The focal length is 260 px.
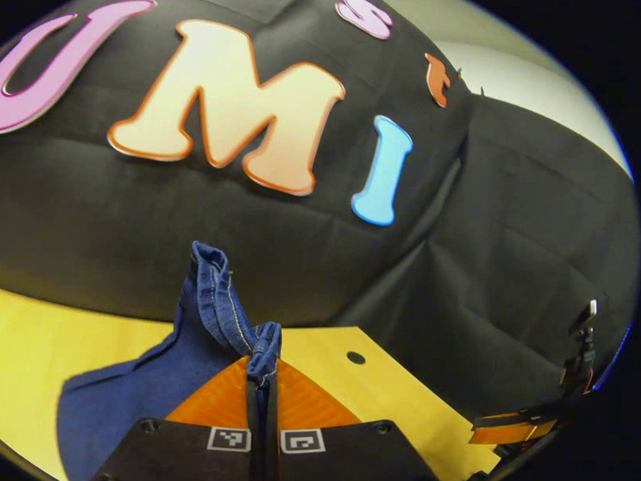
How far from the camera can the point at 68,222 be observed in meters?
0.223

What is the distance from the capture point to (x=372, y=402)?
0.366 metres

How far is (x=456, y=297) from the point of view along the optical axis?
0.663 m

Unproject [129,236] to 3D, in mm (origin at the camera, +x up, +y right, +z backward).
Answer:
(12, -276, -290)

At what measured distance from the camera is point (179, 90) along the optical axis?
248 millimetres

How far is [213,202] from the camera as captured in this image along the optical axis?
1.146ft

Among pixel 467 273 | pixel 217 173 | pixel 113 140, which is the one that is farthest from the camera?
pixel 467 273

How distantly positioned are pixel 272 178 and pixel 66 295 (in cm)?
43.1

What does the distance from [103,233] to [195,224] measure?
0.148 metres

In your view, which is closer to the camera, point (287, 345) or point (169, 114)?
point (169, 114)

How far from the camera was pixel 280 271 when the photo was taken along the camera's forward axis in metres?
0.467

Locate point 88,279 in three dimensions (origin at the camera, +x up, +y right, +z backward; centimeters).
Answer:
(-6.5, -36.4, -26.8)

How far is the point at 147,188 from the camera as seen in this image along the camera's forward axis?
283mm

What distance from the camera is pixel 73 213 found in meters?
0.224

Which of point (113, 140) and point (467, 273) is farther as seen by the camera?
point (467, 273)

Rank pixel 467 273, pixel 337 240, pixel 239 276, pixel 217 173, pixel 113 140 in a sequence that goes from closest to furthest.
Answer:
1. pixel 113 140
2. pixel 217 173
3. pixel 239 276
4. pixel 337 240
5. pixel 467 273

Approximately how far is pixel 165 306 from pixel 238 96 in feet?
1.365

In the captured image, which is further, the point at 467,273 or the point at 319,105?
the point at 467,273

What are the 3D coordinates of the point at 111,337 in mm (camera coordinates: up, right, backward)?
(-184, -343, -282)

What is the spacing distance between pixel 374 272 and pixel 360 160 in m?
0.305

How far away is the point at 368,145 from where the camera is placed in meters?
0.475

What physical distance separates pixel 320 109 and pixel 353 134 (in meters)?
0.091

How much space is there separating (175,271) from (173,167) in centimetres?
19.0
